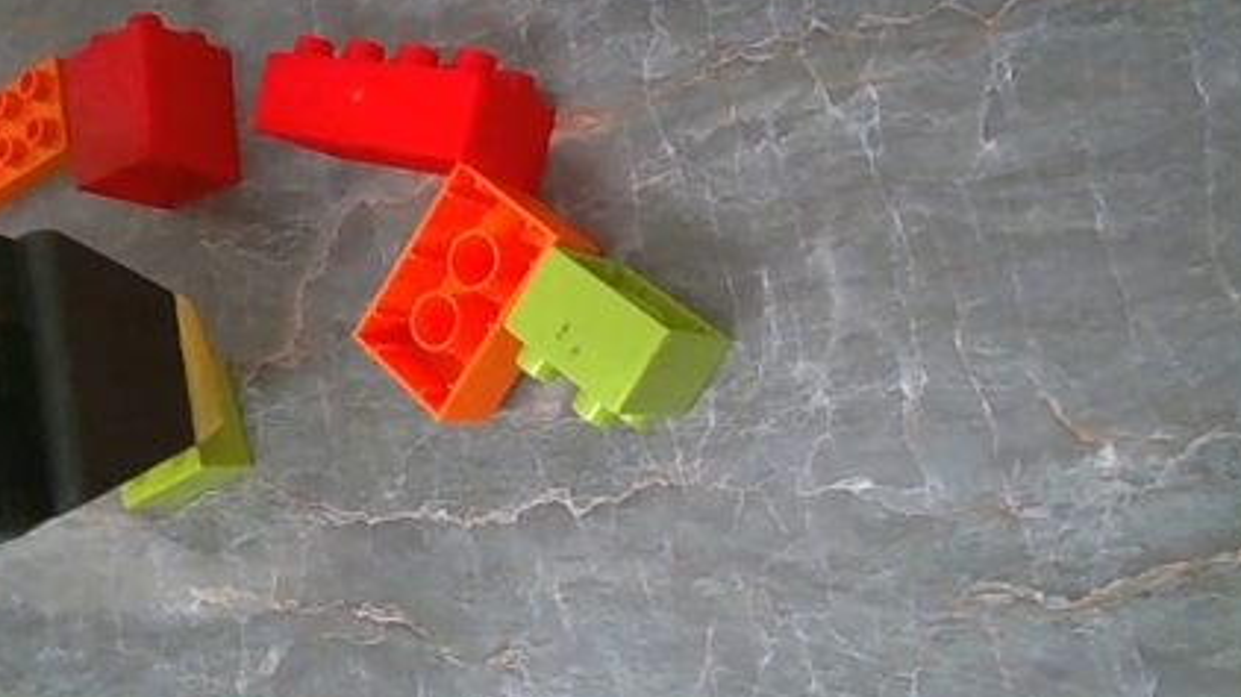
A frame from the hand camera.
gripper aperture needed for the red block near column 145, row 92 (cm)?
The red block near column 145, row 92: about 4.3 centimetres.
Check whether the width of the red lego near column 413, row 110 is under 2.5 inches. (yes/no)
yes
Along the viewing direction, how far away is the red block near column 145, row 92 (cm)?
The red block near column 145, row 92 sits about 29.3 centimetres away.
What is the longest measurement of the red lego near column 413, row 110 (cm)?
About 6.8 centimetres.
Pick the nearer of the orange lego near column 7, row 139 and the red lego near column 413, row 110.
It looks like the red lego is nearer.
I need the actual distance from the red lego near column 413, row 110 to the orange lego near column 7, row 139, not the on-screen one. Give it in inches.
About 6.9 inches.
